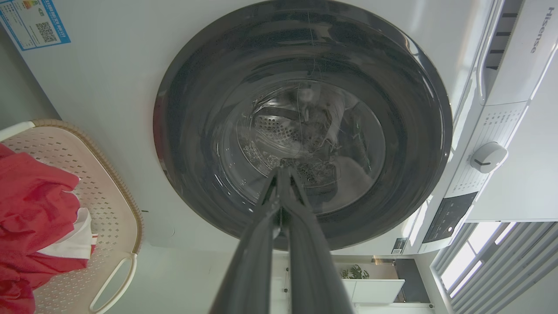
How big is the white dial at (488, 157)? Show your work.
Actual size: about 4.5 cm
Edge pixels: (480, 147), (497, 167)
Size in the image = sqrt((497 - 480)^2 + (167 - 147)^2) = 26 px
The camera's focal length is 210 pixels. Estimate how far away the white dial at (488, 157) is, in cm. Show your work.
Distance = focal length * actual size / size in the image = 210 * 4.5 / 26 = 36.3 cm
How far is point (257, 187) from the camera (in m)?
0.489
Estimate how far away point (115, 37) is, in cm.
30.4
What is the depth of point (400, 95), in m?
0.290
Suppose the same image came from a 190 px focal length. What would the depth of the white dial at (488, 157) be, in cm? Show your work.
Distance = focal length * actual size / size in the image = 190 * 4.5 / 26 = 32.9 cm
